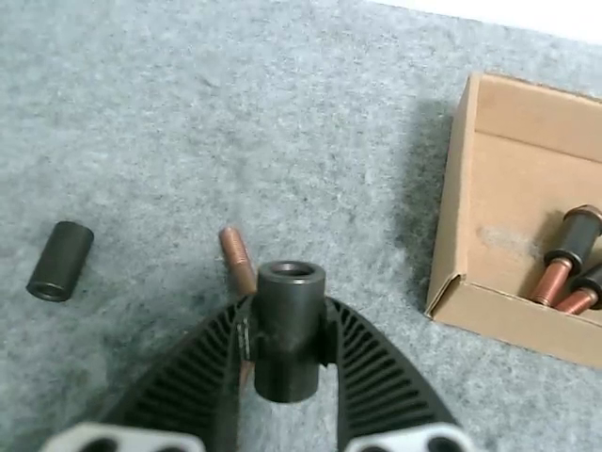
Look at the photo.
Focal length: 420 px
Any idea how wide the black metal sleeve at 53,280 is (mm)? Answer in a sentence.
From the image, the width of the black metal sleeve at 53,280 is estimated at 19 millimetres.
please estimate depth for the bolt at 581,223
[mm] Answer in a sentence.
The bolt at 581,223 is at a depth of 227 millimetres.
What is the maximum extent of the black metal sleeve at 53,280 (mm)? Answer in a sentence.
Taking its longest dimension, the black metal sleeve at 53,280 measures about 37 millimetres.
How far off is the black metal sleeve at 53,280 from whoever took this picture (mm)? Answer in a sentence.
The black metal sleeve at 53,280 has a depth from the camera of 183 millimetres.
